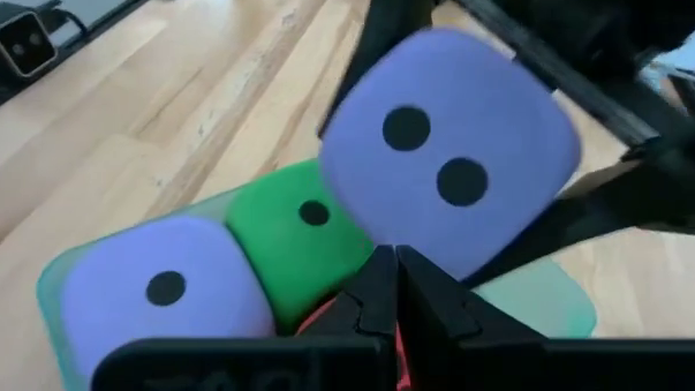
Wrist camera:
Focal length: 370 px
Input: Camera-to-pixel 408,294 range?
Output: Roughly 0.083 m.
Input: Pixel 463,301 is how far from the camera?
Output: The camera is 0.068 m from pixel 463,301.
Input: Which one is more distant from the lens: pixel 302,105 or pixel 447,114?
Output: Pixel 302,105 sits farther back.
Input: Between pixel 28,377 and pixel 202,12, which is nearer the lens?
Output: Pixel 28,377 is closest.
